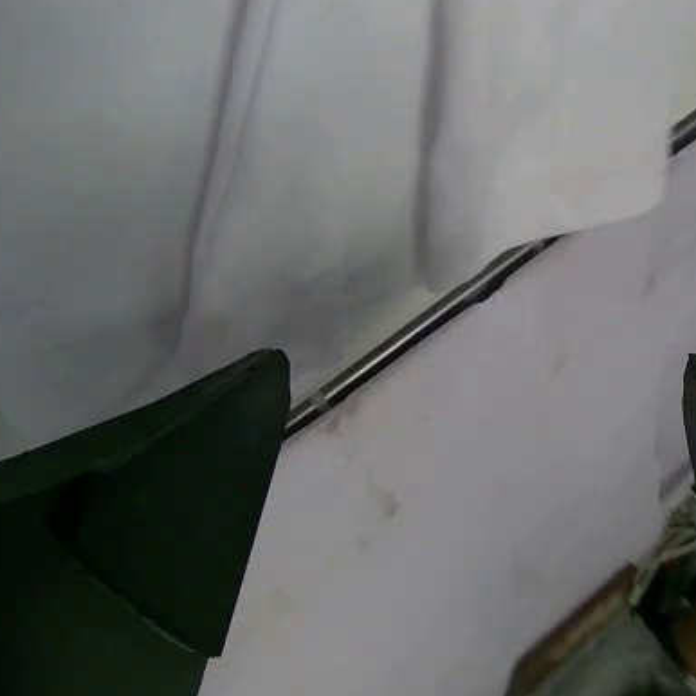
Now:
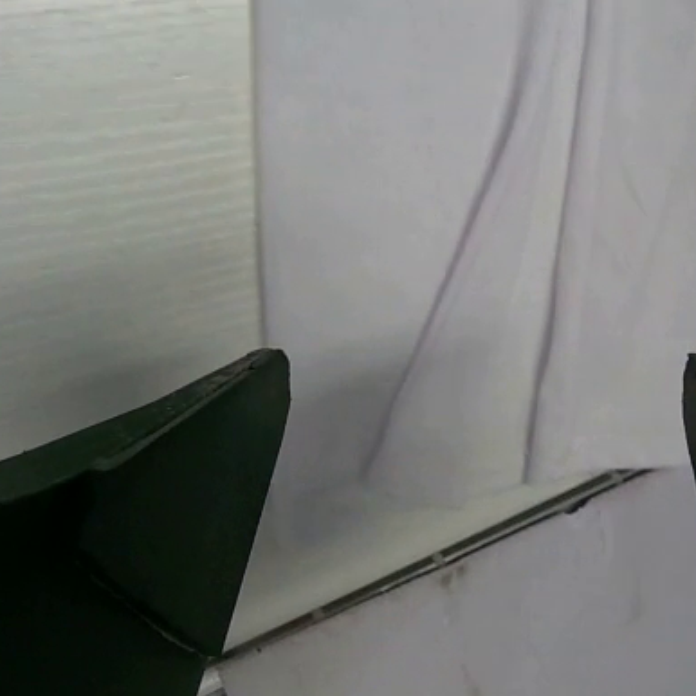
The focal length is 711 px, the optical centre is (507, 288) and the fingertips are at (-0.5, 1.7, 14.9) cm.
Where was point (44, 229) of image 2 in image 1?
out of view
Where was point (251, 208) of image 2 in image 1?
out of view
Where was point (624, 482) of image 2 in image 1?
[547, 245]
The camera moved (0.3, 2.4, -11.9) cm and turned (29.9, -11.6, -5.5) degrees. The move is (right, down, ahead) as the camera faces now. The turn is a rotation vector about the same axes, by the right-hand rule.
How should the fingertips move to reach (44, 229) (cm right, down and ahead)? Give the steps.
Match in image 1: out of view, so can't triangulate
Depth by eye ≈ 20.1 cm
Right of the camera ≈ -13.3 cm
Down from the camera ≈ -1.7 cm
From the fingertips = (right, down, depth) - fingertips = (-13.3, -1.7, 20.1) - (-0.5, 1.7, 14.9) = (-12.8, -3.4, 5.2) cm
Between the fingers? no
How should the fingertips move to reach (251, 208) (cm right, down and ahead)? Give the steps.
Match in image 1: out of view, so can't triangulate
Depth by eye ≈ 22.9 cm
Right of the camera = (x - centre x) * depth / focal length = (251 - 507) * 22.9 / 711 = -8.2 cm
Down from the camera = (y - centre y) * depth / focal length = (208 - 288) * 22.9 / 711 = -2.6 cm
From the fingertips = (right, down, depth) - fingertips = (-8.2, -2.6, 22.9) - (-0.5, 1.7, 14.9) = (-7.7, -4.3, 8.0) cm
Between the fingers? no
